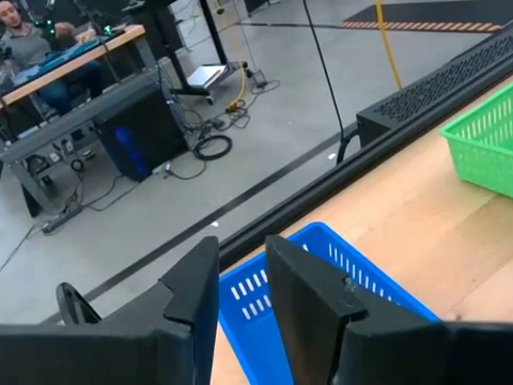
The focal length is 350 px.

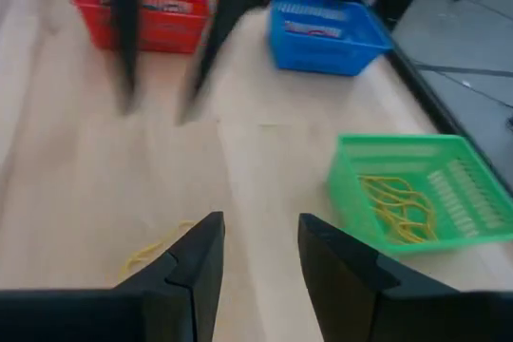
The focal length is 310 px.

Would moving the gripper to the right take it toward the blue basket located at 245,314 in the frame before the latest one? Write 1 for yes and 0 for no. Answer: 1
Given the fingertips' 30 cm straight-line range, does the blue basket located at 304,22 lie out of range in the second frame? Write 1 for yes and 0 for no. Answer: 1
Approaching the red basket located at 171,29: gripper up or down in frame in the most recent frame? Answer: up
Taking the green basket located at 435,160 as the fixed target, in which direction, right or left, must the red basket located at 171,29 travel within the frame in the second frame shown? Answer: right
